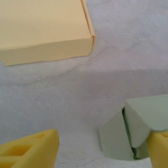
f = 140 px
Question: Can you tell how far the closed cream box at pixel (40, 31) is from the camera? A rough figure will do.
Answer: 211mm

Question: Which way is the closed cream box at pixel (40, 31) from the fingertips, left or right, and how far? A rough figure will do.
Answer: left: 94mm

Question: In this wrist-cam shot, should you move up or down to point straight at the closed cream box at pixel (40, 31)?
Answer: up

